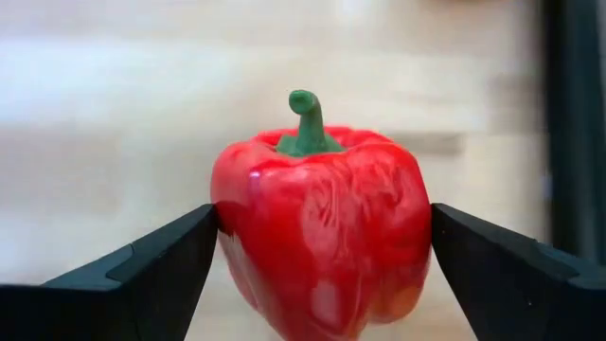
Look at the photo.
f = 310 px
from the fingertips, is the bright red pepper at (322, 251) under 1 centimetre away No
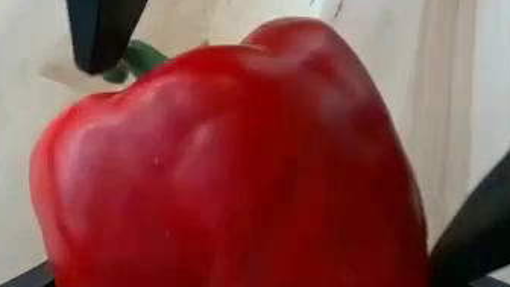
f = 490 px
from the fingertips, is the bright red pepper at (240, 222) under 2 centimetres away No
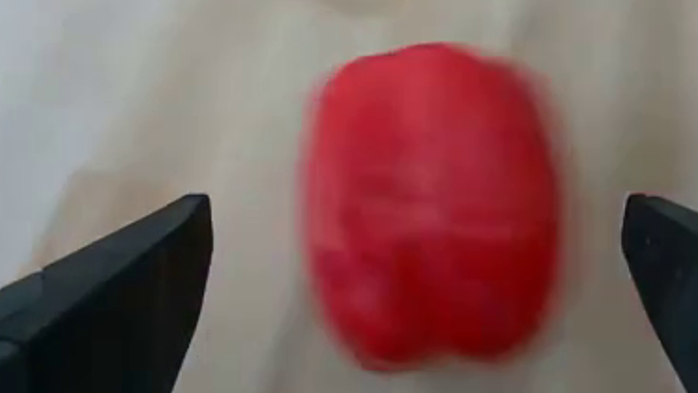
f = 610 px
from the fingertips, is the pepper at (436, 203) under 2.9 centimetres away No
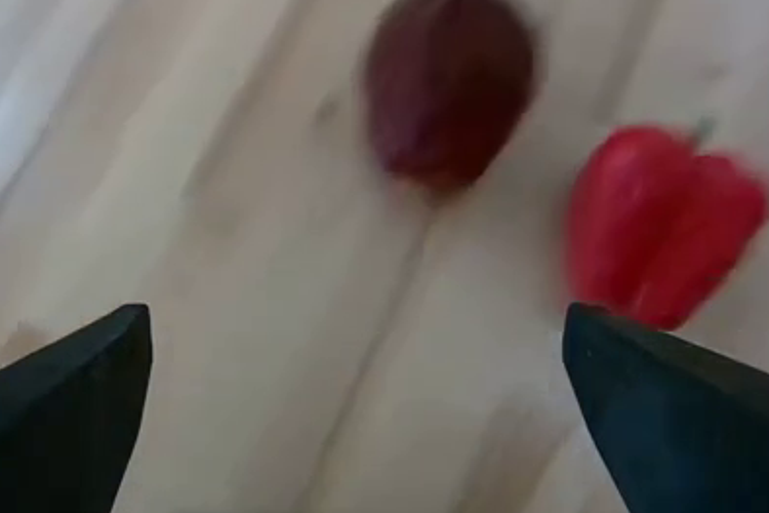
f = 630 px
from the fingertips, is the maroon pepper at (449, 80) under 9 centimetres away No
